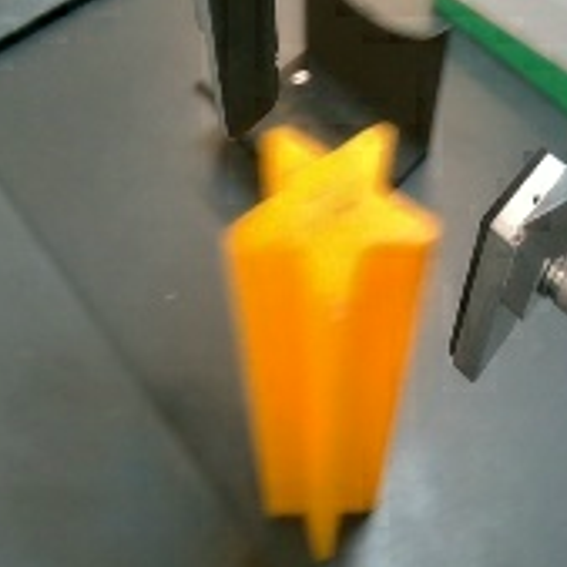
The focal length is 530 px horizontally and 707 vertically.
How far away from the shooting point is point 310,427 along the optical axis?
7.11 inches

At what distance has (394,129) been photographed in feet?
1.194

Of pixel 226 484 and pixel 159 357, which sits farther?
pixel 159 357

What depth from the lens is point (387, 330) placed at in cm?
15.6

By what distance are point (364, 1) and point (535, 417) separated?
1.004ft

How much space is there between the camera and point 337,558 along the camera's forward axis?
0.790 ft

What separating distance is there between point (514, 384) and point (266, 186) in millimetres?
182

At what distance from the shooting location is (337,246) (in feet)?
0.434

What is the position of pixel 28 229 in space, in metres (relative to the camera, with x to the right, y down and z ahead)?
(-0.156, -0.024, 0.336)

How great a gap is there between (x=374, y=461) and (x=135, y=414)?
119mm

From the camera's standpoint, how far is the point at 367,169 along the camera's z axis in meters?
0.145

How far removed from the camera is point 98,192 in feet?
1.173

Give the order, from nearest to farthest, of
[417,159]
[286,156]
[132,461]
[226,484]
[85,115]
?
1. [286,156]
2. [132,461]
3. [226,484]
4. [417,159]
5. [85,115]

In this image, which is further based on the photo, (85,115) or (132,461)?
(85,115)

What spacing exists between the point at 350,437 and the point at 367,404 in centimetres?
1.7

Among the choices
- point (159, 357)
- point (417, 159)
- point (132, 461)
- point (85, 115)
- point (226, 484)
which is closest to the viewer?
point (132, 461)

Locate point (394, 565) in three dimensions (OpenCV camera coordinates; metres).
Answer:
(0.052, 0.099, 0.238)

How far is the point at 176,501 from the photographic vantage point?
0.759ft

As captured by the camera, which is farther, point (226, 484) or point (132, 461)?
point (226, 484)

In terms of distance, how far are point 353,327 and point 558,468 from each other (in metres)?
0.171

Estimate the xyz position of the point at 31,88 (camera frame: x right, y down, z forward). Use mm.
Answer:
(-188, -109, 412)

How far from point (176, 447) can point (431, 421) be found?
131 mm

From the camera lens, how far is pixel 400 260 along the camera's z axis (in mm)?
137
